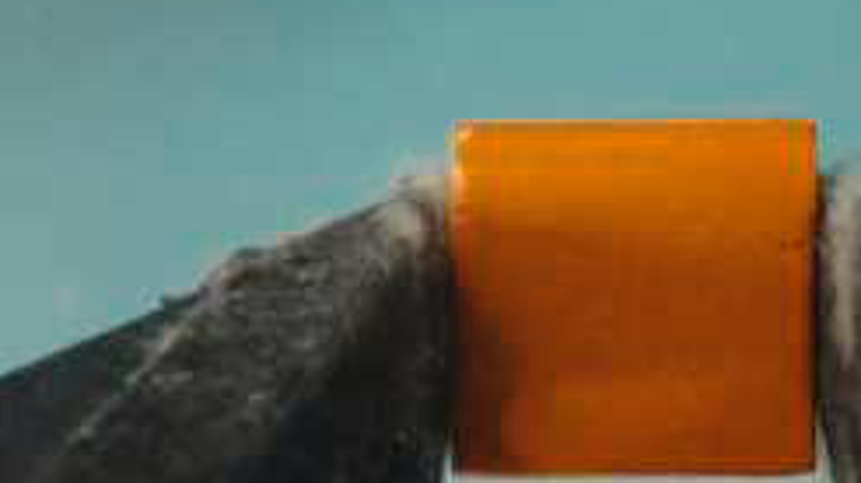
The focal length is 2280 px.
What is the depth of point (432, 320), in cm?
13.8
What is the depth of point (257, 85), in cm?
31.4
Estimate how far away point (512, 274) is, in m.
0.142
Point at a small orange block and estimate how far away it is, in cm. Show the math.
Position in the image: (638, 295)
Edges: (456, 299), (813, 299)
Size in the image = 813 - 456 = 357 px
Real size ≈ 2.2 cm
Depth = focal length · real size / size in the image = 2280 · 2.2 / 357 = 14.1 cm
